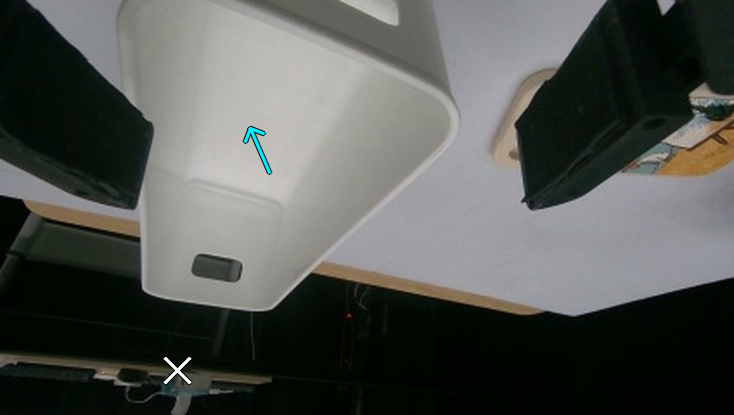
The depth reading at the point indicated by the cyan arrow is 0.264 m.
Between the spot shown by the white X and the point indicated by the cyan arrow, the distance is 1.086 m.
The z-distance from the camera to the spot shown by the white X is 1.085 m.
